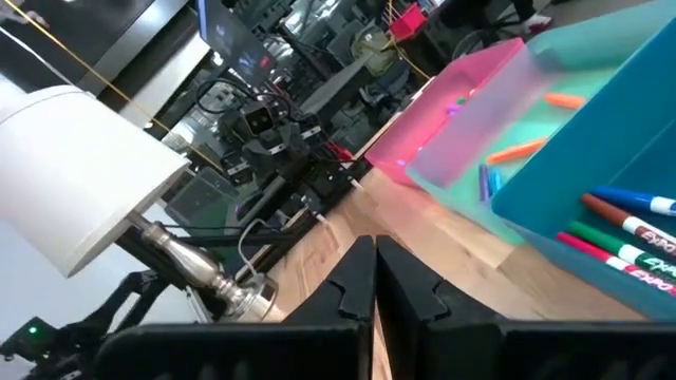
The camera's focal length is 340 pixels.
The distance from the camera to pixel (149, 255) is 69 cm.
The distance from pixel (597, 25) to pixel (123, 121) is 69 cm.
Comparing pixel (123, 121) and pixel (71, 75), the more distant object is pixel (71, 75).
Measured from the camera, the closer of pixel (597, 25) and pixel (132, 110) is pixel (597, 25).
The distance from the camera to pixel (364, 128) is 355 cm.
Along the camera's viewing axis, pixel (562, 204) is 28 cm out.
